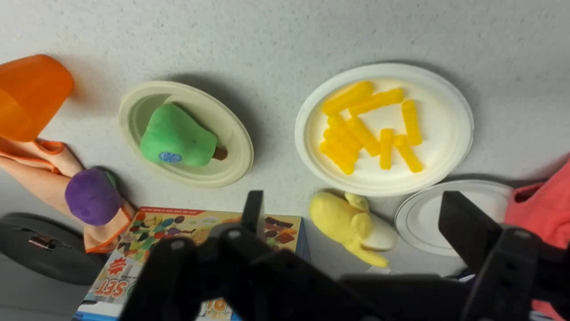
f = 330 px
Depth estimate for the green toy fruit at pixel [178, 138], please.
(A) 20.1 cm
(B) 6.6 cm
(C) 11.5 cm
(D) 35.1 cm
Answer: (D) 35.1 cm
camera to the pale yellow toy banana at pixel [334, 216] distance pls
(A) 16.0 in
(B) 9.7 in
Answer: (A) 16.0 in
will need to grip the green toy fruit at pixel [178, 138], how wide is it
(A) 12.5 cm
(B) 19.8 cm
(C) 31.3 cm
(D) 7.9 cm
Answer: (D) 7.9 cm
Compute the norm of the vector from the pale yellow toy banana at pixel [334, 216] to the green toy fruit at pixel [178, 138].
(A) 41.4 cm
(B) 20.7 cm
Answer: (B) 20.7 cm
